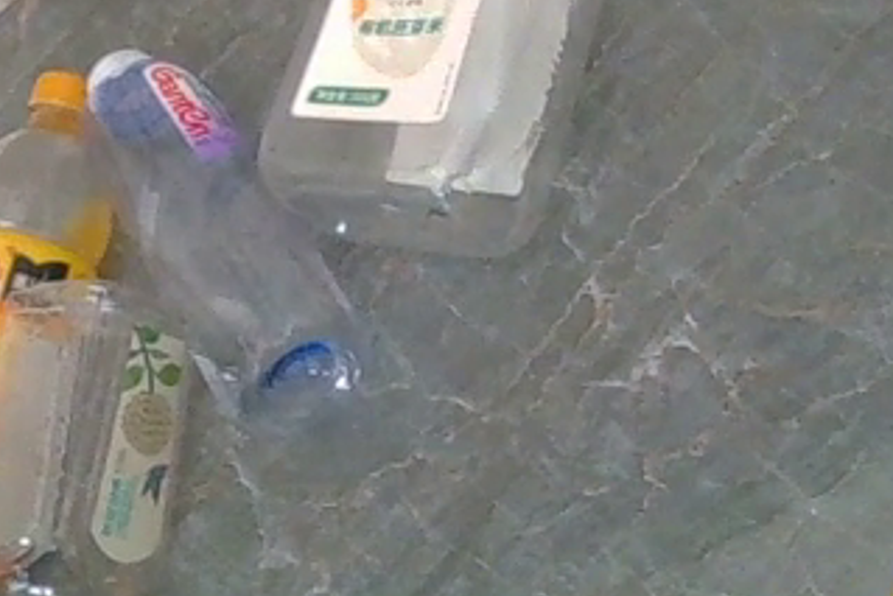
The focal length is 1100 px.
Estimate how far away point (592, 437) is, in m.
0.313
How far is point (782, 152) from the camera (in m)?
0.317
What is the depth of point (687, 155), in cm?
33.4
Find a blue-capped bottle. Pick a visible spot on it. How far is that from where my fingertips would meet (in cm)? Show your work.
Where the fingertips would meet: pixel (346, 592), depth ~ 9.3 cm
Blue-capped bottle: pixel (233, 261), depth ~ 35.0 cm
Forward = object depth - fingertip depth = 35.0 - 9.3 = 25.7 cm
Right of the fingertips ~ -3.5 cm
Down from the fingertips ~ -1.0 cm
Distance = sqrt(forward**2 + right**2 + down**2) = sqrt(25.7**2 + (-3.5)**2 + (-1.0)**2) = 26.0 cm
